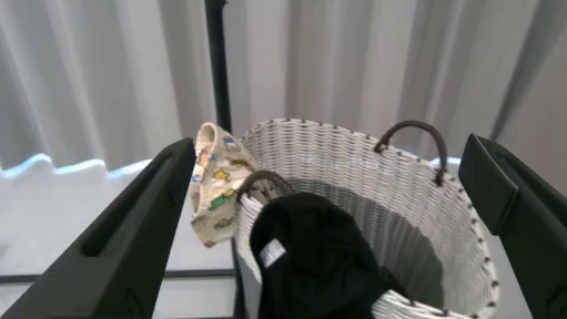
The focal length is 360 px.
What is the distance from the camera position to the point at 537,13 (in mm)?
1040

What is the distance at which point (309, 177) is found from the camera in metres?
0.827

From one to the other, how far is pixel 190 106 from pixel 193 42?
0.658ft

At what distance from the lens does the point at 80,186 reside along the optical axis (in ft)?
4.021

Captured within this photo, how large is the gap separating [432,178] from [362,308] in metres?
0.303

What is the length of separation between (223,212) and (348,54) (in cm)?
66.1

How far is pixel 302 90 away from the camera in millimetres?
1057

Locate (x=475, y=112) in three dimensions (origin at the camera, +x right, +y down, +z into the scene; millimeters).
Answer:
(648, -160, 1170)

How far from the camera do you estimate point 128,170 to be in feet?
4.103

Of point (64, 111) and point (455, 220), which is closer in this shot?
point (455, 220)

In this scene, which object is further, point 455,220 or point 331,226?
point 455,220

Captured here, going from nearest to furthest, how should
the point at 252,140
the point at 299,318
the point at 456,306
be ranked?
1. the point at 299,318
2. the point at 456,306
3. the point at 252,140

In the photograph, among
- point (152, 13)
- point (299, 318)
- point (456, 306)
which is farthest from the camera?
point (152, 13)

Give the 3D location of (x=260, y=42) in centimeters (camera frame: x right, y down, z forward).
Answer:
(-6.3, -31.8, 97.0)

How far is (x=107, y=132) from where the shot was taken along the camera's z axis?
3.660 ft

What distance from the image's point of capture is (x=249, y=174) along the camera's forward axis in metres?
0.492

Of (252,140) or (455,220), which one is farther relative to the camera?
(252,140)

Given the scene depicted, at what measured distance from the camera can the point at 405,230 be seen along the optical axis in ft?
2.347

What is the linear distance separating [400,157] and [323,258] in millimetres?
322

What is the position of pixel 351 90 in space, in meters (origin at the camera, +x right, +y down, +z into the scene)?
(0.200, -0.205, 1.045)

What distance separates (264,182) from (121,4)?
2.343 ft

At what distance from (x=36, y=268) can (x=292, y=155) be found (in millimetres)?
762

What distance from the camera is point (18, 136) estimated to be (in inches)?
46.93
